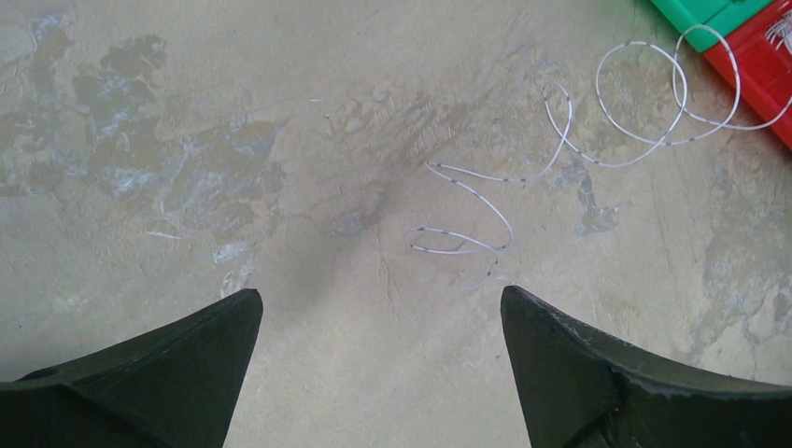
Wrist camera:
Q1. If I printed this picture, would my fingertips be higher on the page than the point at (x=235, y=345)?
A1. Yes.

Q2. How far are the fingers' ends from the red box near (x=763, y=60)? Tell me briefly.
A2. 306 millimetres away.

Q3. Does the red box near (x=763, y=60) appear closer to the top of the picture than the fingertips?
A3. Yes.

